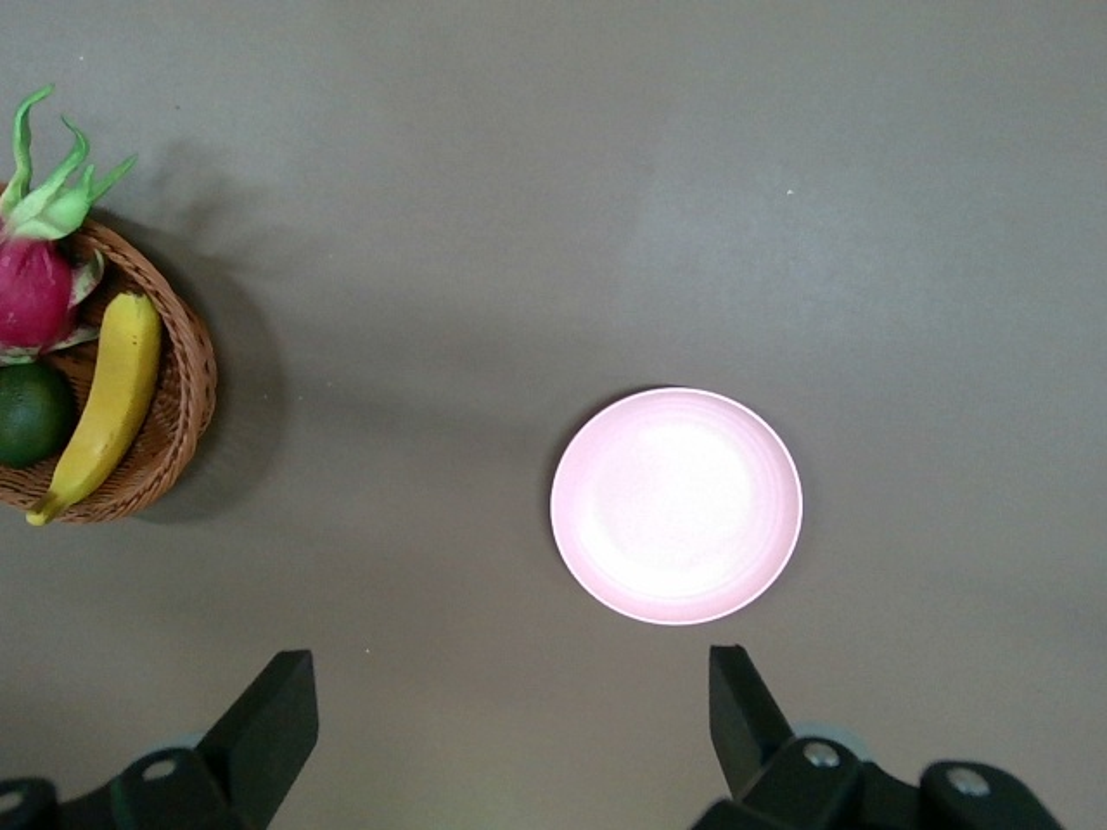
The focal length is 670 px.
<question>Is a right pan the correct fix for the lime being off-centre?</question>
<answer>no</answer>
<question>Moving the lime away from the photo's centre by pushing: which side is the pusher on, right or left?</question>
<answer>right</answer>
<question>If a marble started at the banana and rolled straight toward the left edge of the photo, would it cross the photo's centre line?</question>
<answer>no</answer>
